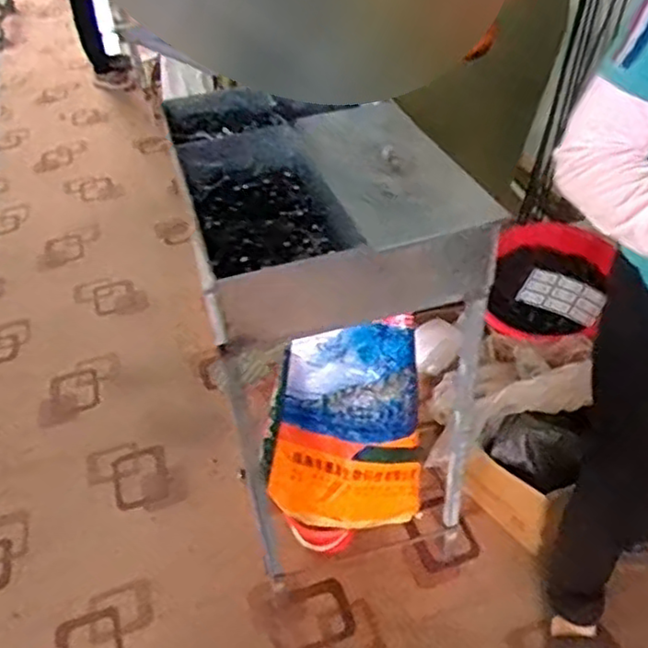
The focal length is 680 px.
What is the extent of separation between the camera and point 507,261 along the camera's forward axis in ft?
5.563

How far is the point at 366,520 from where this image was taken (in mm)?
1477

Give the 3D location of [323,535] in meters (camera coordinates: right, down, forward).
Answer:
(-0.001, 0.467, 1.502)

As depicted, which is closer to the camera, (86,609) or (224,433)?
(86,609)

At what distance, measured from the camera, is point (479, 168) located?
5.250 feet

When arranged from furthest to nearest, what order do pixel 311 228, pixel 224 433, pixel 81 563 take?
1. pixel 224 433
2. pixel 81 563
3. pixel 311 228

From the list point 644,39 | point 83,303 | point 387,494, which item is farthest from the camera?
point 83,303

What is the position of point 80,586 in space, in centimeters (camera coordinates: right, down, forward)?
(-58.0, 62.6, 161.9)

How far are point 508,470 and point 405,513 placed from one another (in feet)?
0.815

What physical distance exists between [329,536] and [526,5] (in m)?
1.184

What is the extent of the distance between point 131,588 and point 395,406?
2.520 feet

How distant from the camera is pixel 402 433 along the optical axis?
57.06 inches

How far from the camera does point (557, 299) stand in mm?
1714

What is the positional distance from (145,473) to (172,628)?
1.449ft

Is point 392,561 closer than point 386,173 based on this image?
No

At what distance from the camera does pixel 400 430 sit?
56.89 inches

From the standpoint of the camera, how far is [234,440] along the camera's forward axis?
73.36 inches

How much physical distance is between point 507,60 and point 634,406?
2.643ft

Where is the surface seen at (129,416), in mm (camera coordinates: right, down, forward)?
(-562, 267, 1963)

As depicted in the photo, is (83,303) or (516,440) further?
(83,303)

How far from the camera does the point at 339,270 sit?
0.891 m

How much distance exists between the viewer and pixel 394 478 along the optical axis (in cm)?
144.8

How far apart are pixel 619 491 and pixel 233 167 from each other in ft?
2.683
